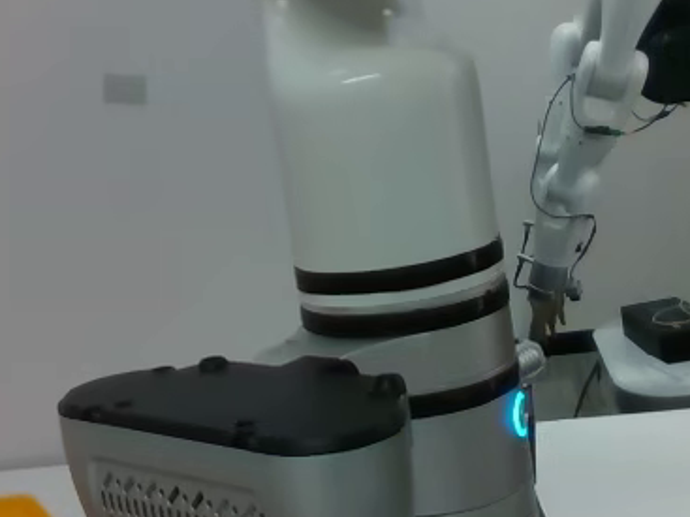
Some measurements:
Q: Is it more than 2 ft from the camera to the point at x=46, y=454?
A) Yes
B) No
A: A
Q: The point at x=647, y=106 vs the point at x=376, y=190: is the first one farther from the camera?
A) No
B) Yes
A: B
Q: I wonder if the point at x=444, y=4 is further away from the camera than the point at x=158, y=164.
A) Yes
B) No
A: A
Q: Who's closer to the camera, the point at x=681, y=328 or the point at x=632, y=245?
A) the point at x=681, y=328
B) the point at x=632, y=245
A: A
